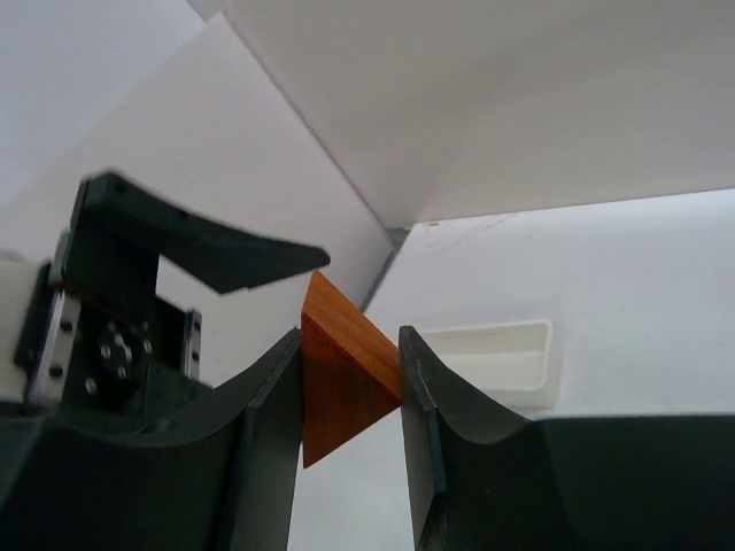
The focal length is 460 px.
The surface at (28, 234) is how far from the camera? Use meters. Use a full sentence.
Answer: The distance between the lens and the surface at (28, 234) is 0.606 metres.
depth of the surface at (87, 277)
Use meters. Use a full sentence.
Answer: The distance between the lens and the surface at (87, 277) is 0.200 metres.
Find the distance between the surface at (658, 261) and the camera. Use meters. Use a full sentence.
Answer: The distance between the camera and the surface at (658, 261) comes out to 0.583 metres.
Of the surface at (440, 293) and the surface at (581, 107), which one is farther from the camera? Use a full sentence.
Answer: Comparing the surface at (581, 107) with the surface at (440, 293), the object at greater depth is the surface at (440, 293).
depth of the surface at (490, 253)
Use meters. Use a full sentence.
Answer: Along the camera's viewing axis, the surface at (490, 253) is 0.791 metres out.
